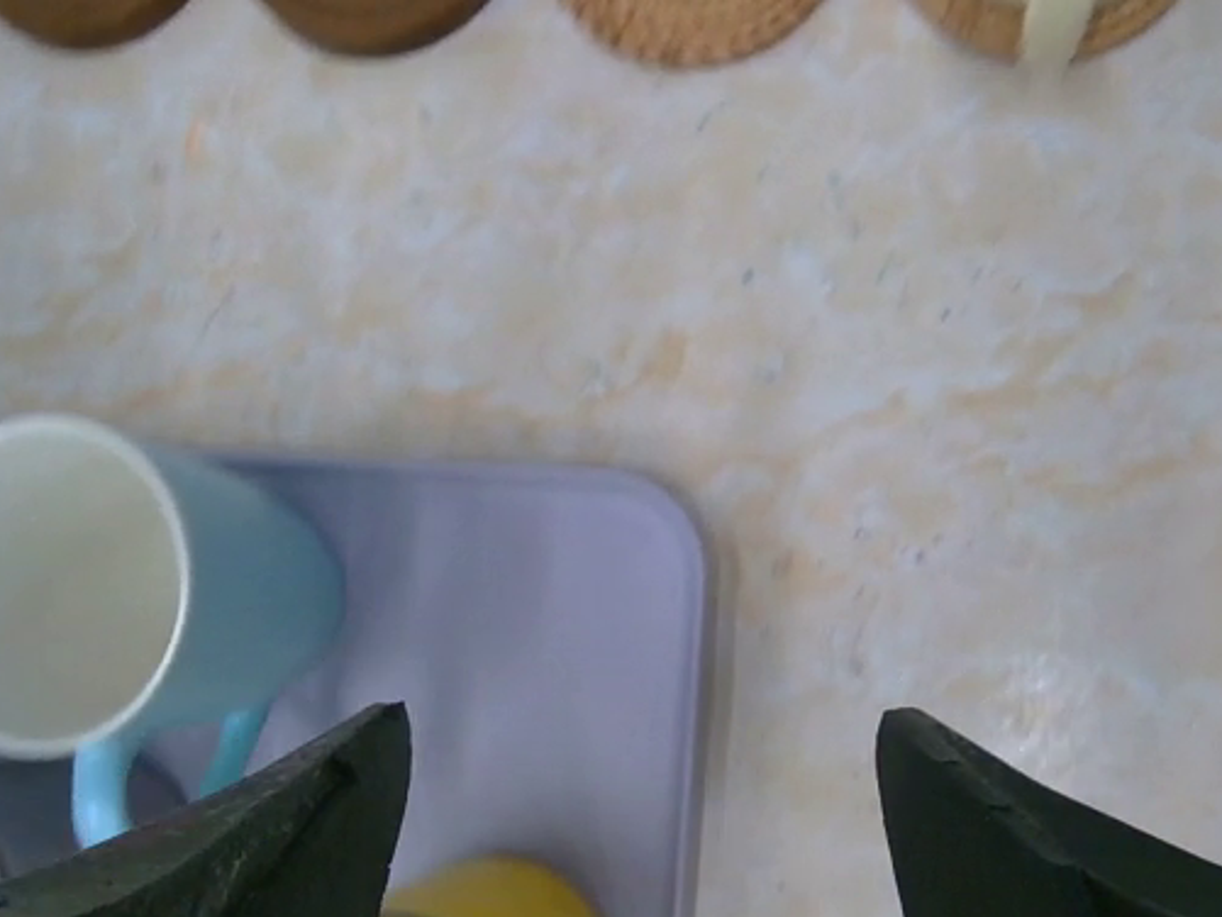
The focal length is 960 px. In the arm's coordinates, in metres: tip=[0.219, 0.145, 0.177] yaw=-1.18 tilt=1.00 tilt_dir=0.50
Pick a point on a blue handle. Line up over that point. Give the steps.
Blue handle: at (101, 767)
Spot straight below the gripper: (735, 712)
Gap right in the picture ≈ -0.149 m
Gap up in the picture ≈ -0.014 m
Picture right, in the arm's axes = (cos(yaw), sin(yaw)) = (cos(-1.18), sin(-1.18)) = (0.381, -0.925)
Picture up, in the arm's axes = (-sin(yaw), cos(yaw)) = (0.925, 0.381)
Move = gap right · picture right + gap up · picture up = -0.149 · (0.381, -0.925) + (-0.014) · (0.925, 0.381) = (-0.070, 0.132) m
Target = tip + move = (0.219, 0.145) + (-0.070, 0.132) = (0.149, 0.277) m
Distance to move = √((-0.070)² + 0.132²) = 0.149 m
Already lined up (within 0.02 m)? 0.149 ≥ 0.02, so no
